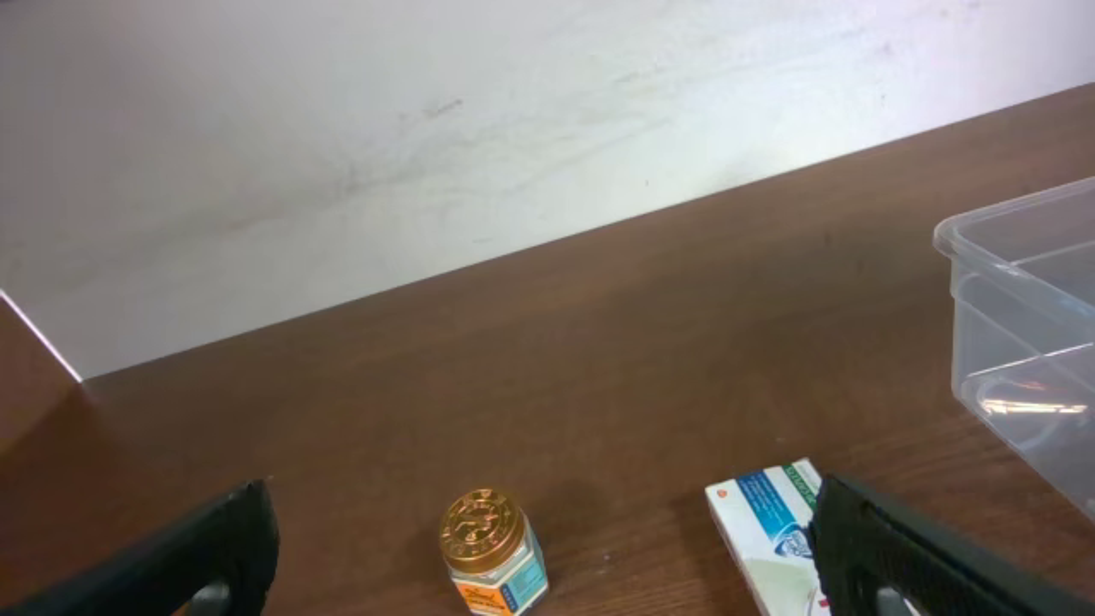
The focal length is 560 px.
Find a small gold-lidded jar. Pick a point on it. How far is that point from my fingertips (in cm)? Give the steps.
Where the fingertips would meet: at (543, 506), depth ~ 9.5 cm
Small gold-lidded jar: at (491, 555), depth ~ 23.5 cm
Ahead = object depth - fingertip depth = 23.5 - 9.5 = 14.0 cm
Right of the fingertips ~ -2.3 cm
Down from the fingertips ~ 7.0 cm
Total distance = sqrt(ahead**2 + right**2 + down**2) = sqrt(14.0**2 + (-2.3)**2 + 7.0**2) = 15.8 cm
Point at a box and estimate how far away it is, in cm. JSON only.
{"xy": [762, 503], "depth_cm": 24.5}
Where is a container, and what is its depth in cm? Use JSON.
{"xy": [1017, 245], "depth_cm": 26.7}
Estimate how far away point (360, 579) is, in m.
0.302
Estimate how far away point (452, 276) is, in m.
0.618
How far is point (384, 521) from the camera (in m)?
0.332
